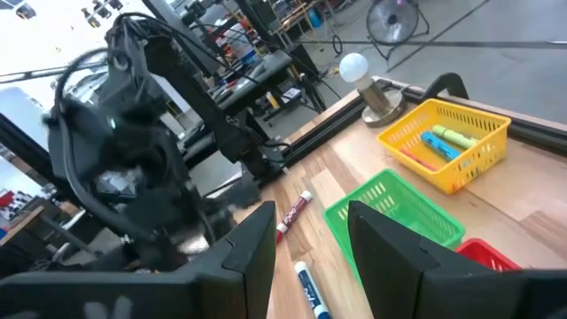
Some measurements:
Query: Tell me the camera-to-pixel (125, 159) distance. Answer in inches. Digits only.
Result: 11.3
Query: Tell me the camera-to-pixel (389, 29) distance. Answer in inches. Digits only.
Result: 125.0
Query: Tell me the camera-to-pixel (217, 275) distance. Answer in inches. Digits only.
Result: 2.2
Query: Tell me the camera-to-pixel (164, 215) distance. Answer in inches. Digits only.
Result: 11.1
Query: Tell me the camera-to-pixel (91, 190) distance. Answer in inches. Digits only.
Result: 10.0
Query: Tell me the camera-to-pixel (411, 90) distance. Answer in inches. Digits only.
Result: 23.5
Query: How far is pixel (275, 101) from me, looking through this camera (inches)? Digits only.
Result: 141.8
